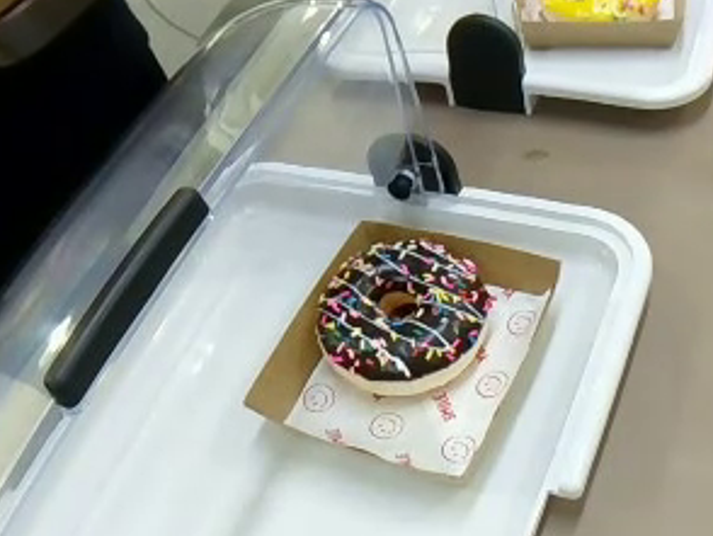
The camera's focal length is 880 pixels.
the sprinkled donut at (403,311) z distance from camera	0.468 metres
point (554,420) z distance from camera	0.431 metres
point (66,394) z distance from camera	0.278 metres
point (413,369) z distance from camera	0.452 metres
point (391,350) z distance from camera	0.455 metres
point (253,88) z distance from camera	0.393 metres
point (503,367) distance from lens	0.451 metres
